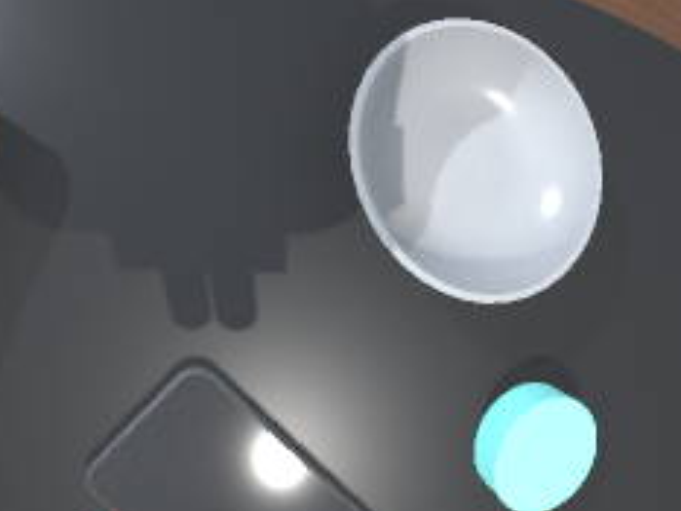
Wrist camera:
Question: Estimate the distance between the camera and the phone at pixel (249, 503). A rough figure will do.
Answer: 19 centimeters

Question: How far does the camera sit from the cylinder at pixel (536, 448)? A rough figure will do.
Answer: 20 centimeters

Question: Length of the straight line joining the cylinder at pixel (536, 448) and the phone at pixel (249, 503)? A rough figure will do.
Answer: 13 centimeters

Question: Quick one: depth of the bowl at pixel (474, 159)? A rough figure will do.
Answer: 21 centimeters

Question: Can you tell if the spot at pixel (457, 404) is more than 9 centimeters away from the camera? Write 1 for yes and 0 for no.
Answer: 1

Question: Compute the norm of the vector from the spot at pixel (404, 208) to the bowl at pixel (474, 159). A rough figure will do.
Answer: 4 centimeters

